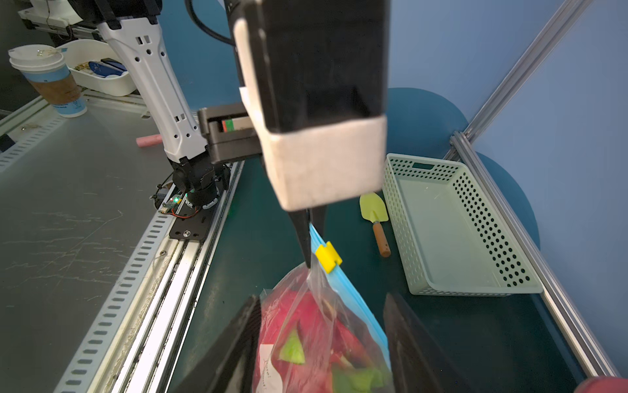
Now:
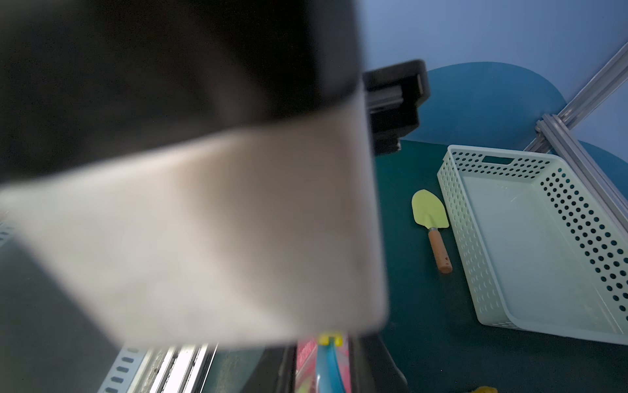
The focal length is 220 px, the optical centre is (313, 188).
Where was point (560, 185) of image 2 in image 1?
[465, 185]
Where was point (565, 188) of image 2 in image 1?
[468, 187]
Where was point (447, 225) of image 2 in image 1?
[387, 219]
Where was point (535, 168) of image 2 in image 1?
[449, 172]
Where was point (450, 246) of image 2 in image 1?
[389, 235]
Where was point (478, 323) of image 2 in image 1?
[410, 294]
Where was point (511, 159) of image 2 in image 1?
[432, 165]
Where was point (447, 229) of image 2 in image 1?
[387, 222]
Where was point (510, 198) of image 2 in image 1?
[431, 200]
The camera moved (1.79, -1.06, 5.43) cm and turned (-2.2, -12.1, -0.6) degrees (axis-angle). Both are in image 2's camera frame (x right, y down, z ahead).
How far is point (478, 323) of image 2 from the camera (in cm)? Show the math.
Same point in image 1: (410, 294)
Lens distortion: small, but non-square pixels can throw off triangulation
Depth by eye ~ 37.5 cm
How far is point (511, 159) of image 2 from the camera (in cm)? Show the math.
Same point in image 1: (432, 165)
Lens distortion: small
Corrected for the turn = (432, 165) rotated by (2.2, 12.1, 0.6) degrees = (502, 154)
Shift in x = 502 - 511 = -9 px, too small to triangulate
Depth by eye ~ 53.6 cm
